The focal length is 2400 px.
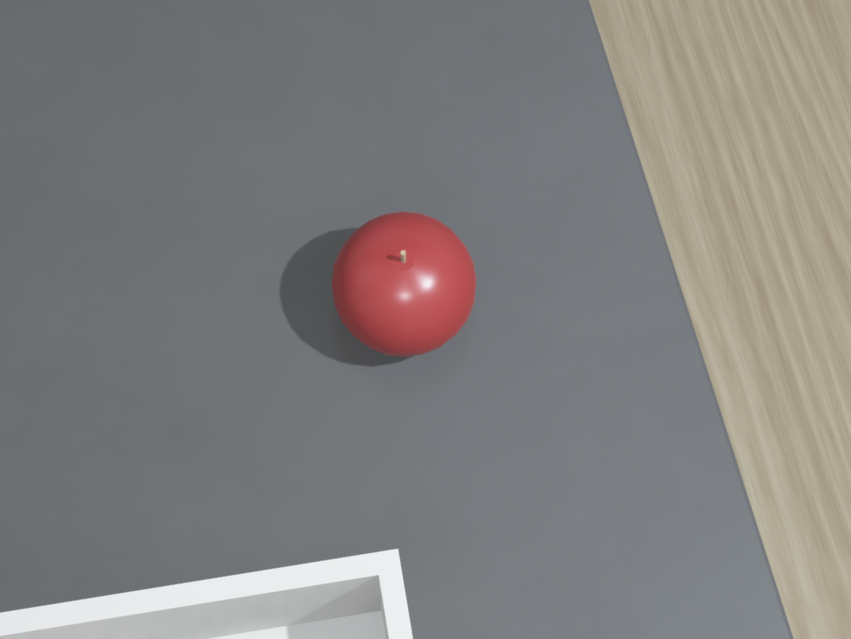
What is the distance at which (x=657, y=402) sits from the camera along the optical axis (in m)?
1.164

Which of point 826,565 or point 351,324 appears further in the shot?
point 826,565

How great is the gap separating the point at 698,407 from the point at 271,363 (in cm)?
20.9

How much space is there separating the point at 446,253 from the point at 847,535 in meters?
0.826

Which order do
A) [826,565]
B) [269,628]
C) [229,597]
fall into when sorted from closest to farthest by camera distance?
1. [229,597]
2. [269,628]
3. [826,565]

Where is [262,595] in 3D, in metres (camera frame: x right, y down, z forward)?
(-0.072, 0.122, 1.059)

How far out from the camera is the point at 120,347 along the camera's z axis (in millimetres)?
1173

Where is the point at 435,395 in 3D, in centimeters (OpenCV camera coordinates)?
(0.5, 3.7, 116.5)

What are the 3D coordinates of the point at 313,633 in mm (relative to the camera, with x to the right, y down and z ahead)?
(-53, 147, 1123)

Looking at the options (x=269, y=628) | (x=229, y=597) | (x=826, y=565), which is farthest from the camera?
(x=826, y=565)

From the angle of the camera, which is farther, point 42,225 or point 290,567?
point 42,225

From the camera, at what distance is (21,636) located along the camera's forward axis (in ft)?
3.469

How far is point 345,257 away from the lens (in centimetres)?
113.4

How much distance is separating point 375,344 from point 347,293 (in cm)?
2.9

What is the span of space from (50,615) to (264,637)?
0.115m

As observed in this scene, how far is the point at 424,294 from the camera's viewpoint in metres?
1.119

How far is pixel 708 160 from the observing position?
196.9 centimetres

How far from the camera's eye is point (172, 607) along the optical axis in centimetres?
105.4

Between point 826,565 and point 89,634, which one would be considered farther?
point 826,565

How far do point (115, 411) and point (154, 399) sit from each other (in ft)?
0.065

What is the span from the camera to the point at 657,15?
2.013 metres

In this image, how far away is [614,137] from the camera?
1211 mm

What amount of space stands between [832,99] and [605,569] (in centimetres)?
93.6
